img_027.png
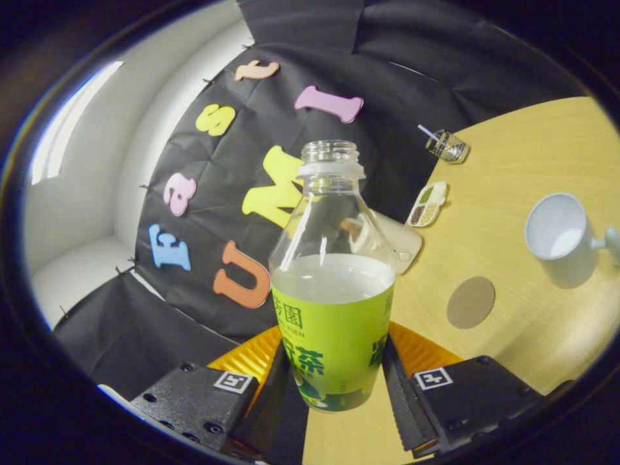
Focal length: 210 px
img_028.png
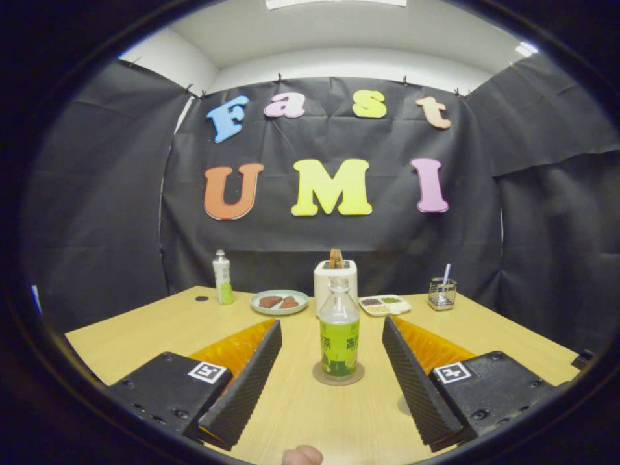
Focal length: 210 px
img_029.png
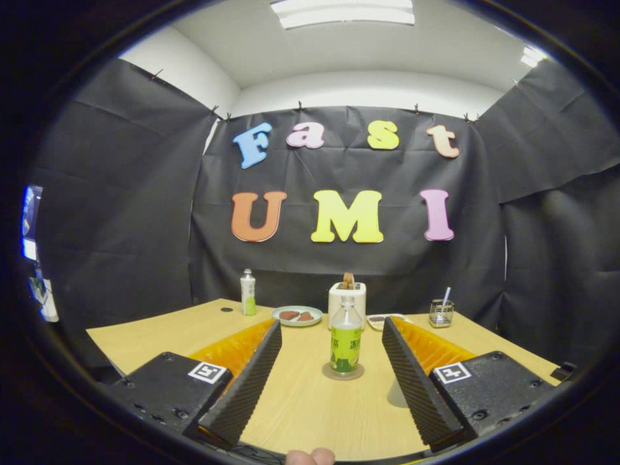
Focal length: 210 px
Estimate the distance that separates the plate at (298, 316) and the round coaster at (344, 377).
Best guess: 18.2 in.

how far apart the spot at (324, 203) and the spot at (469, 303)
Estimated: 38.5 in.

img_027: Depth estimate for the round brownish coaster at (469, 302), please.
About 9.8 in.

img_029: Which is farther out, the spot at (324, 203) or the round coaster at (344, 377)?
the spot at (324, 203)

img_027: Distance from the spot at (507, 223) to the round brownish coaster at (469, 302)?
Estimated: 7.0 in.

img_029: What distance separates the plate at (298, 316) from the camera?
It's roughly 30.7 in from the lens.

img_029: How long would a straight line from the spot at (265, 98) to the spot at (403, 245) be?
I'd say 64.4 in.

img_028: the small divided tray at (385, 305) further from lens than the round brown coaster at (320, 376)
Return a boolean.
true

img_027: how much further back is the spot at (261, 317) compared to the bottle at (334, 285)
My estimate is 31.9 in.

